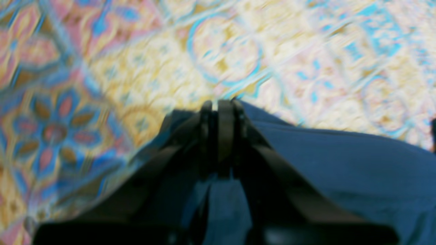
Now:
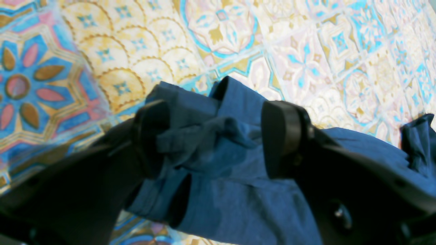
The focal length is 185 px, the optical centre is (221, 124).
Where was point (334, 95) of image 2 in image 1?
[352, 106]
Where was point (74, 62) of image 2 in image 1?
[102, 109]
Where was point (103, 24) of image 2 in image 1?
[122, 74]
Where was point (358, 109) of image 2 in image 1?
[382, 117]
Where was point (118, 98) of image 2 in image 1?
[138, 135]
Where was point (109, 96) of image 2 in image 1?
[131, 134]
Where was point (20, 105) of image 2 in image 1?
[58, 150]
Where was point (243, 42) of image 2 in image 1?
[249, 68]
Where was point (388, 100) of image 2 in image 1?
[415, 104]
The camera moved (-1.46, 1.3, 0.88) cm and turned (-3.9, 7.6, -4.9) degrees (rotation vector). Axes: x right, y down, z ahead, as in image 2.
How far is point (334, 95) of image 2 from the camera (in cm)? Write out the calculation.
Same point in image 1: (352, 106)
Lens distortion: small
With the camera's turn undone = (352, 106) rotated by (3.9, -7.6, 4.9) degrees = (320, 105)
Parallax in x = 320 - 334 = -14 px
Pixels from centre = 320 - 221 = 99 px
Depth = (focal length * move right - pixels from centre * move ahead) / parallax = (185 * (-1.46) - 99 * 0.88) / (-14) = (-270.1 - 87.12) / (-14) = -357.22 / (-14) = 25.5 cm
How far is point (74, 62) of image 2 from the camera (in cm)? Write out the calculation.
Same point in image 1: (102, 109)
Lens distortion: small
With the camera's turn undone = (102, 109) rotated by (3.9, -7.6, 4.9) degrees = (65, 82)
Parallax in y = 82 - 62 = 20 px
Pixels from centre = 82 - 124 = -42 px
Depth = (focal length * move down - pixels from centre * move ahead) / parallax = (185 * 1.3 - (-42) * 0.88) / 20 = (240.5 - (-36.96)) / 20 = 277.46 / 20 = 13.9 cm
